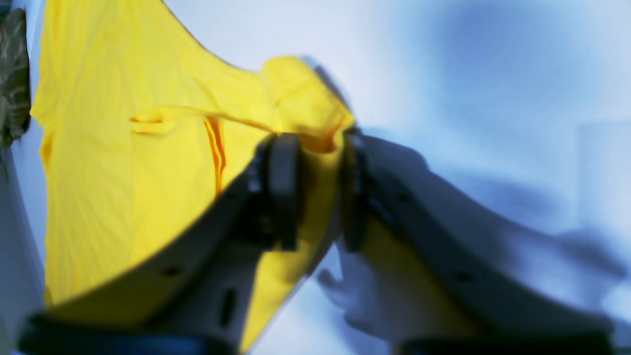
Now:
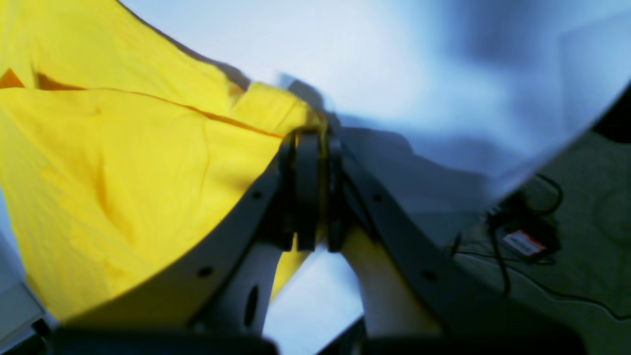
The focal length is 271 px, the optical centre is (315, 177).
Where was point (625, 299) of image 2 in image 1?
out of view
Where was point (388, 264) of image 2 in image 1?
on the gripper
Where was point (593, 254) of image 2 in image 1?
out of view
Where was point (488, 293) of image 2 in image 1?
on the gripper
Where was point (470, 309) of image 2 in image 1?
on the gripper
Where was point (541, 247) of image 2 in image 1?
out of view
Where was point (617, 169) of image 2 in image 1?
out of view
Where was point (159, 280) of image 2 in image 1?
on the gripper
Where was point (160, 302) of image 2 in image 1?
on the gripper
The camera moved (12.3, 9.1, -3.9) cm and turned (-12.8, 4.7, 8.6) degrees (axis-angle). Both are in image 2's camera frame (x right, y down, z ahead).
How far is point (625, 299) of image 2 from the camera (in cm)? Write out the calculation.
Match in image 1: out of view, so can't triangulate
Depth ≈ 72.5 cm
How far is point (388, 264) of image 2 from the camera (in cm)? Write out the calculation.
Match in image 1: it moves with the camera, so can't triangulate
Depth ≈ 6.3 cm
